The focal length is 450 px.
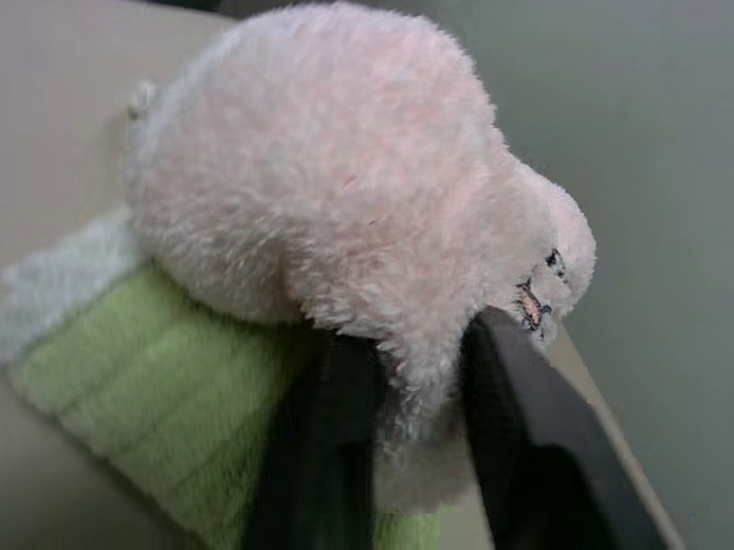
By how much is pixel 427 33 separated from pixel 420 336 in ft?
0.191

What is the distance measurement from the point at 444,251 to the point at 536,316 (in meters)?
0.043

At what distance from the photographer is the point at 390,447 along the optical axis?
0.269ft

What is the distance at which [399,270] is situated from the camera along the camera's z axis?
7.5cm

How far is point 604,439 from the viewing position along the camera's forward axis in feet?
0.206

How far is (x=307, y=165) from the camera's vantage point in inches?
2.78

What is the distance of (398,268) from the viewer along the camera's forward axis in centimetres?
7.5

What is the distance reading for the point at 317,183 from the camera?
71mm

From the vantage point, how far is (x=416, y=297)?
0.075m

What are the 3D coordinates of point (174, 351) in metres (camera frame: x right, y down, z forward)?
(-0.040, 0.015, 0.093)

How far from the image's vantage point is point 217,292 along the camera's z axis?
82mm

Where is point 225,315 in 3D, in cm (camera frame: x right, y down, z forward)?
(-3.0, 0.8, 9.5)

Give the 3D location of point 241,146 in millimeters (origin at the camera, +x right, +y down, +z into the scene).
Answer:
(-20, -21, 72)

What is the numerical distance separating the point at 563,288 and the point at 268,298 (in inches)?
3.50

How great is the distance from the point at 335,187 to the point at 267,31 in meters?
0.032

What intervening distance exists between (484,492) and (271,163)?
6.3cm

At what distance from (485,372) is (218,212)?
51mm

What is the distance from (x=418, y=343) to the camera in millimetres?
75
